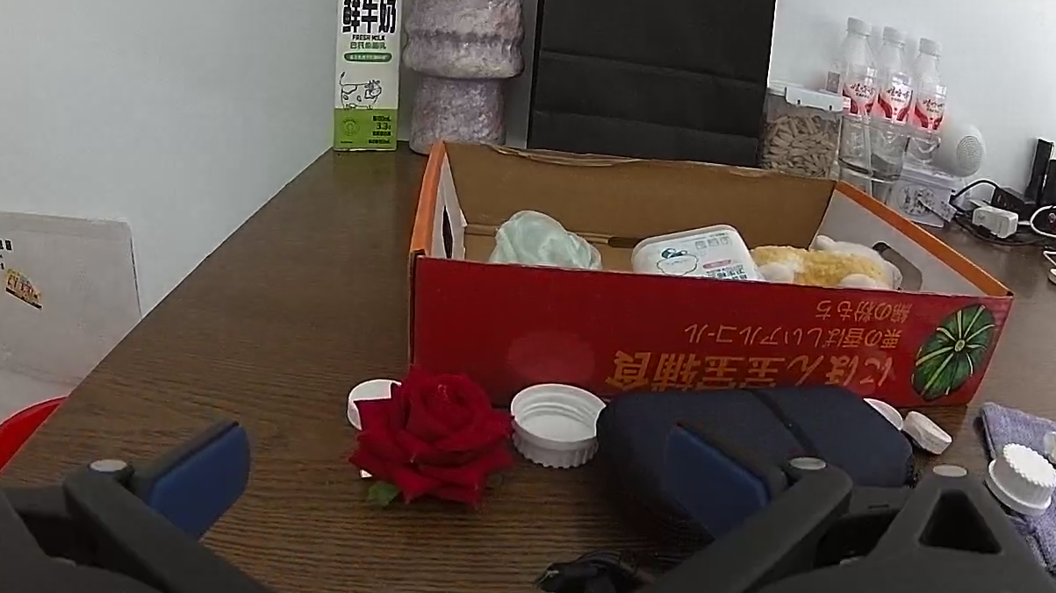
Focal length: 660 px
- Determine whether the red rose at pixel (432,437) is narrower than 1.2 in.
- No
